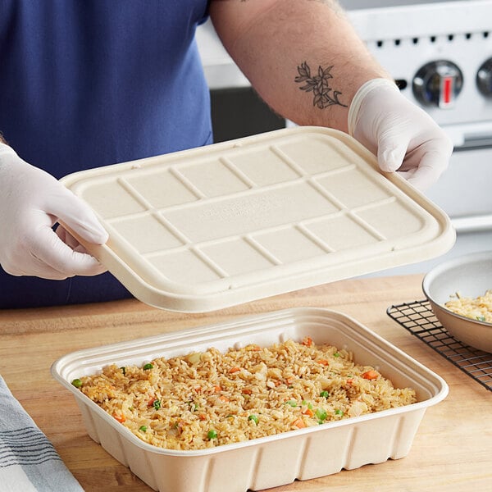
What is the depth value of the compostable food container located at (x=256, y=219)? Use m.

1.31 meters or so.

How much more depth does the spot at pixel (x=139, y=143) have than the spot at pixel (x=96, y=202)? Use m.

By about 0.43 meters.

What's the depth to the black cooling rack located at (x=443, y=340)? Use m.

Around 1.52 meters.

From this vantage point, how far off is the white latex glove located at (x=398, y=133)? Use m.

Estimated at 1.44 meters.

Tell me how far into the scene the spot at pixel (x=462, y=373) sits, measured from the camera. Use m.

It's roughly 1.47 meters from the lens.

